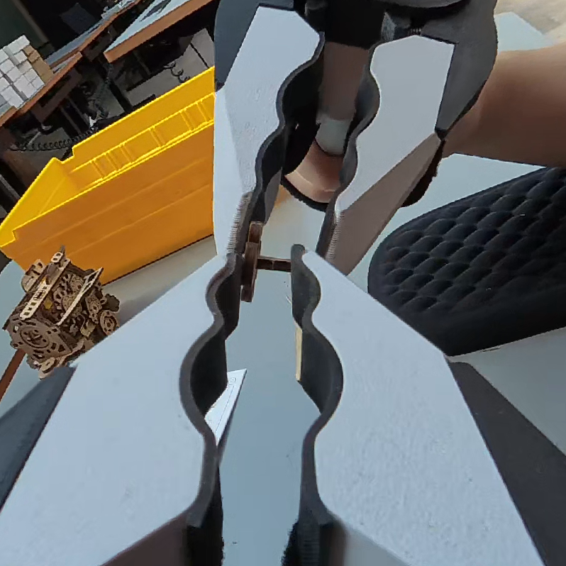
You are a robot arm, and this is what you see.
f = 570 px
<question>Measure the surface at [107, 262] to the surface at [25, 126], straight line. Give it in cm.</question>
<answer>about 303.5cm</answer>
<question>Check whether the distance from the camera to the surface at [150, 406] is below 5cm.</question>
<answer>no</answer>
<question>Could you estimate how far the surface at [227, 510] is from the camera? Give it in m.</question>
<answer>about 0.307m</answer>
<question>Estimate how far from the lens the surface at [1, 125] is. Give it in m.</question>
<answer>about 2.743m</answer>
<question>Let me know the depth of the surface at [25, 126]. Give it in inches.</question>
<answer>about 126.7in</answer>
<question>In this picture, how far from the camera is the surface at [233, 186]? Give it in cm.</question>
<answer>about 16.4cm</answer>
